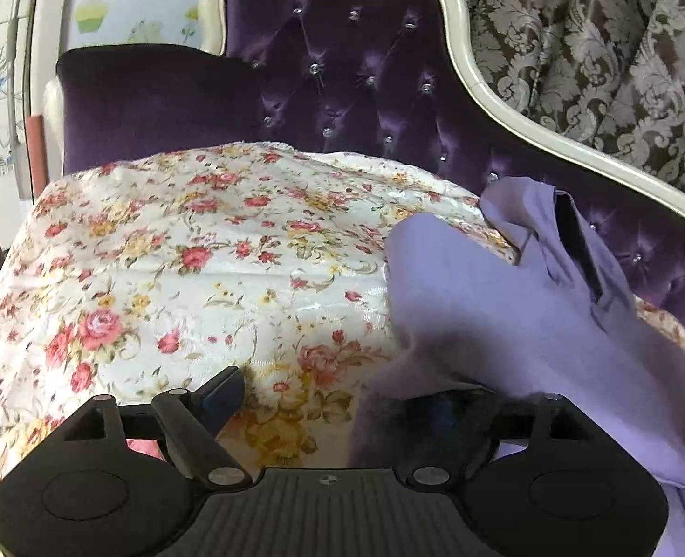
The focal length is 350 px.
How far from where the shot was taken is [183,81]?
1.332ft

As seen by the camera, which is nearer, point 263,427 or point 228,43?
point 263,427

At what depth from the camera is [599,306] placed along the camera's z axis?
28.6 centimetres

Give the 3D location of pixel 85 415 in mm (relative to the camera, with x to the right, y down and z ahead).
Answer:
(-71, 37, 71)

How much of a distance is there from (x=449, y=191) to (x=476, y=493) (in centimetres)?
48.3

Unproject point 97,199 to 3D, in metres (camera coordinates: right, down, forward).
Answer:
(-0.244, -0.083, 0.278)

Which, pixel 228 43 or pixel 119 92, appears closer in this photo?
pixel 119 92

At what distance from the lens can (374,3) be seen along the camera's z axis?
17.58 inches

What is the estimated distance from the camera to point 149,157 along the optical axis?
0.35 metres

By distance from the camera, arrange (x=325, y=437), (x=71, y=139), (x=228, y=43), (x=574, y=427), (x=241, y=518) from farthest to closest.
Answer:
(x=228, y=43) → (x=71, y=139) → (x=325, y=437) → (x=574, y=427) → (x=241, y=518)

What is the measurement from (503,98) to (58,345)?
0.65 metres

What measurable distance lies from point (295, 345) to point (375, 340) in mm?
40

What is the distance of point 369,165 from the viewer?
1.693 ft

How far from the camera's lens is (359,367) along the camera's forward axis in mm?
158

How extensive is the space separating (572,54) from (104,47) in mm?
690

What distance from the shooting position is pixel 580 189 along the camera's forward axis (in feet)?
1.42

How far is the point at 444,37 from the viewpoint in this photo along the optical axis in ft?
1.54

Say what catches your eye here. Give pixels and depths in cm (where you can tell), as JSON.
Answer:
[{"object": "jacket", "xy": [509, 300]}, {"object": "patterned curtain", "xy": [588, 53]}, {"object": "bedspread", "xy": [192, 263], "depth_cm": 19.5}]
